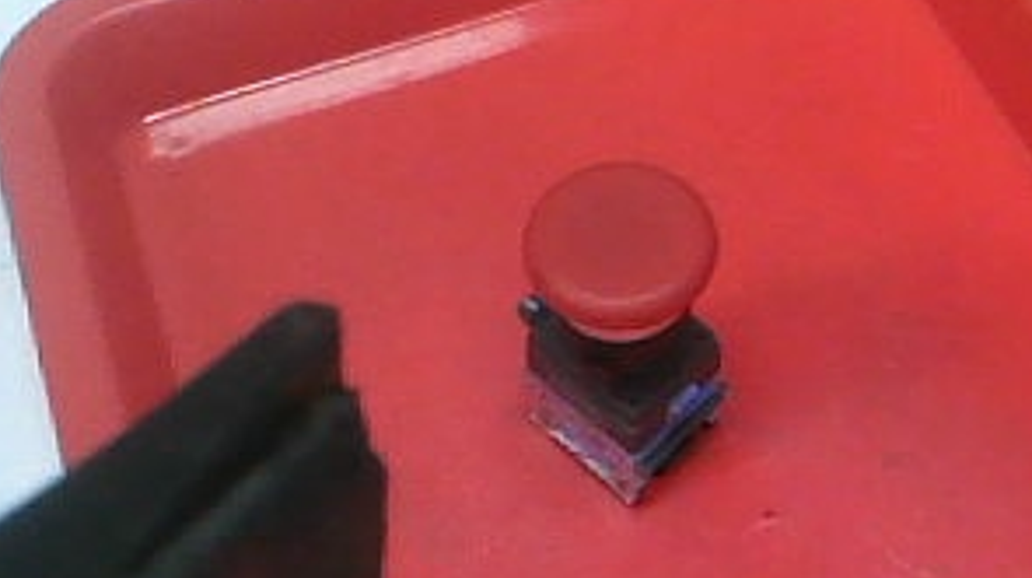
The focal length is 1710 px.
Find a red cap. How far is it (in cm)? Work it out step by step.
Location: (617, 246)
Opposite edges: (536, 291), (705, 207)
Size in pixels = sqrt((705 - 536)^2 + (291 - 207)^2) = 189 px
Physical size: about 3.7 cm
Distance from the camera = focal length * physical size / size in pixels = 1710 * 3.7 / 189 = 33.5 cm
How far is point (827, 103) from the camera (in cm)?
45.6
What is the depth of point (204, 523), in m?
0.085
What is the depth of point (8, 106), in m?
0.406
